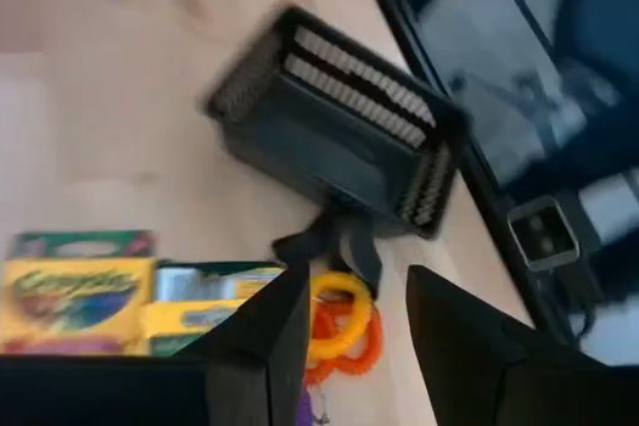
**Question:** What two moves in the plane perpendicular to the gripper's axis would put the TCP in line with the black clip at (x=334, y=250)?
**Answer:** 0.1 centimetres left; 5.2 centimetres down.

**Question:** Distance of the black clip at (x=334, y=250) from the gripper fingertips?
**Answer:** Roughly 13.9 centimetres.

